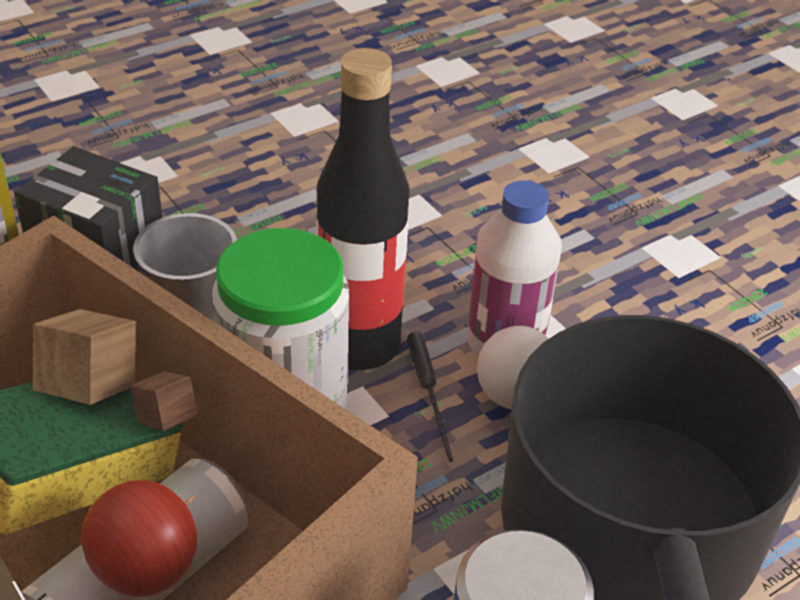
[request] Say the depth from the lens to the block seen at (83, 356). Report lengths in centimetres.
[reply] 66.6
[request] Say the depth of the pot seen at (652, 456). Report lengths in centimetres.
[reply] 78.5
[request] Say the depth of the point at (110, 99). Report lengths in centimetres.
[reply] 107.6
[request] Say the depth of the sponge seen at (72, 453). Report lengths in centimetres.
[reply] 64.5
